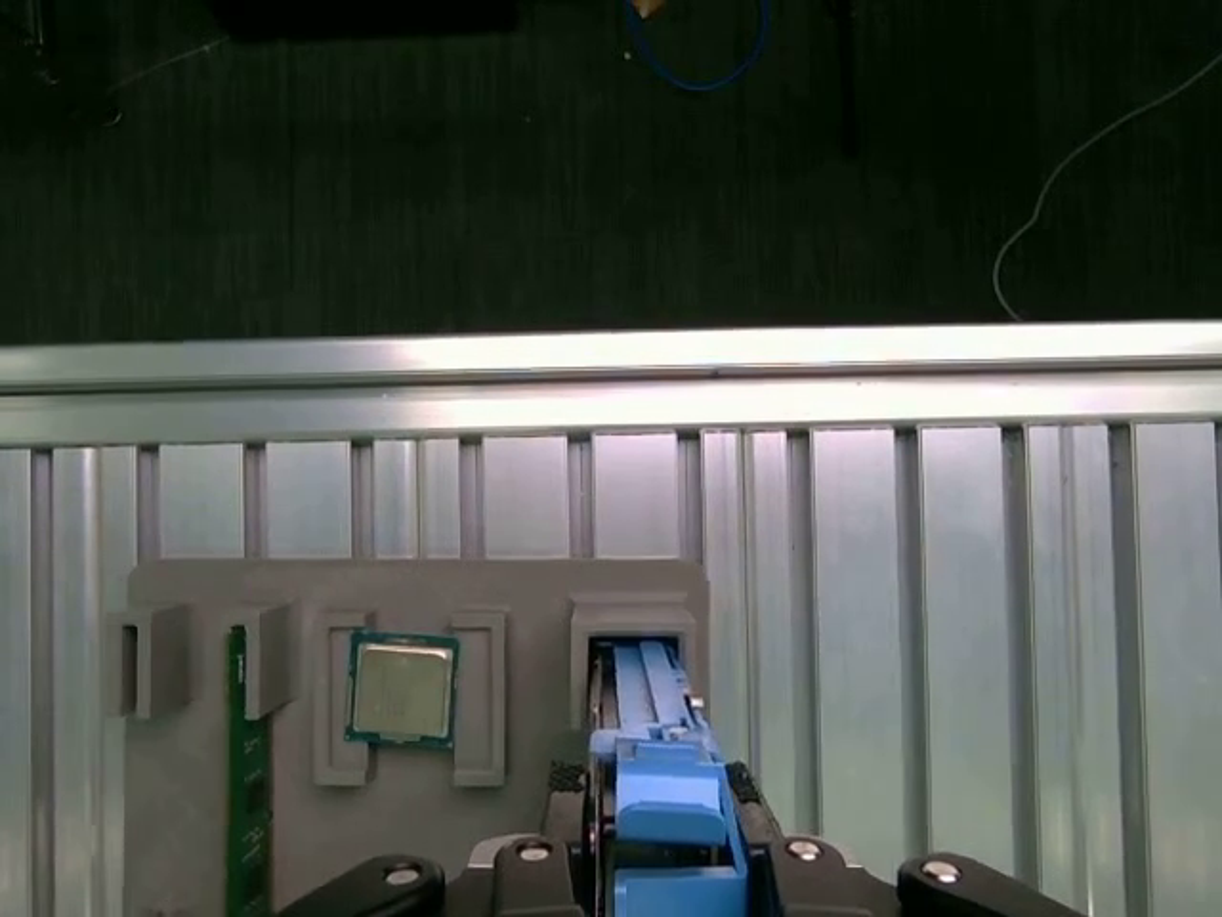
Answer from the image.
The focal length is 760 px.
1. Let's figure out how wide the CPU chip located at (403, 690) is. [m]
0.036 m.
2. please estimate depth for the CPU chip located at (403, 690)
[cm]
25.1 cm.
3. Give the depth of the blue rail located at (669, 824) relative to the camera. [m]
0.116 m.
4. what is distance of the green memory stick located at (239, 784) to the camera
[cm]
24.3 cm.
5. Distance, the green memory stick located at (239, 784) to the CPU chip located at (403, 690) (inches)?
2.3 in.
